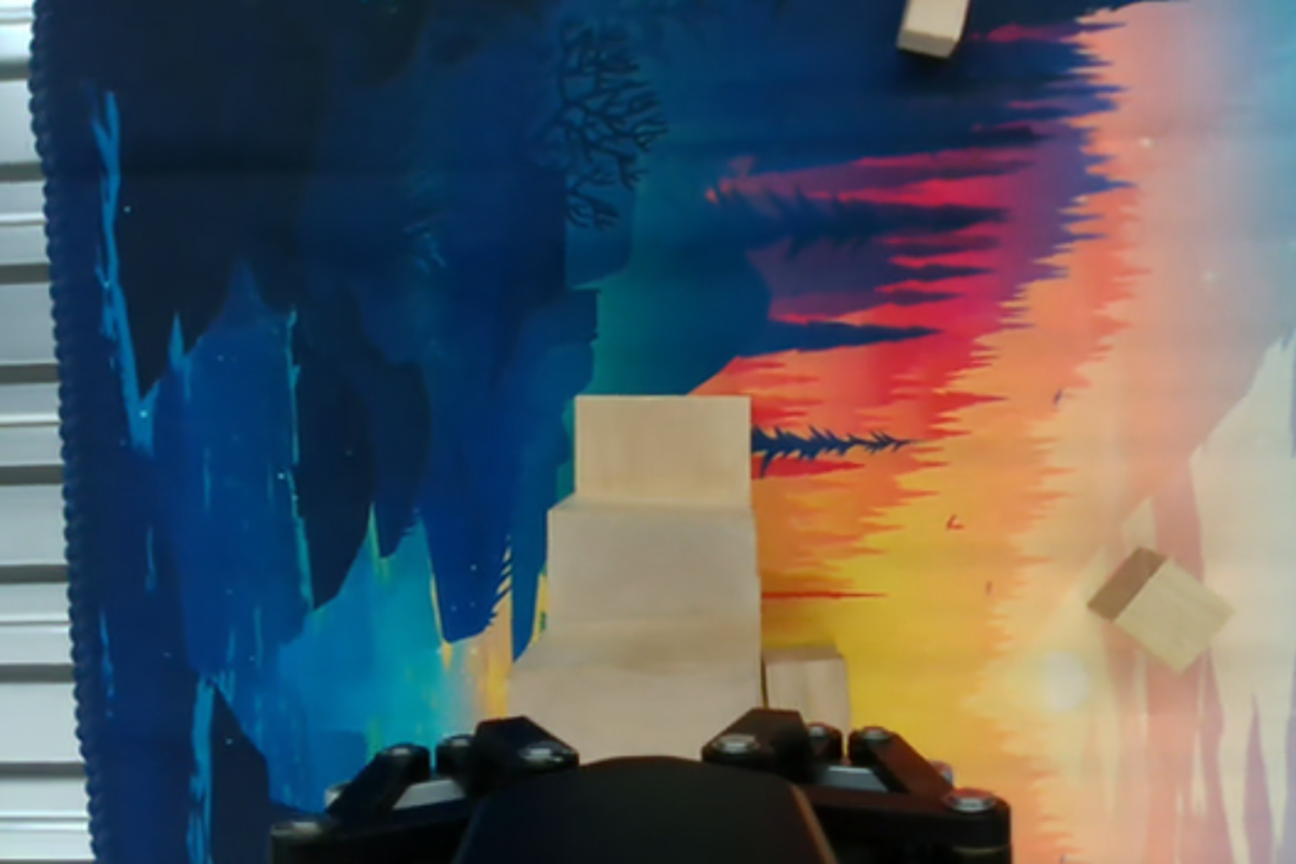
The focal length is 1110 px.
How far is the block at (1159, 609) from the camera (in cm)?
38.8
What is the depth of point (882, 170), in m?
0.420
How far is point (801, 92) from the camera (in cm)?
42.1
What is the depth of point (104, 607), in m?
0.447
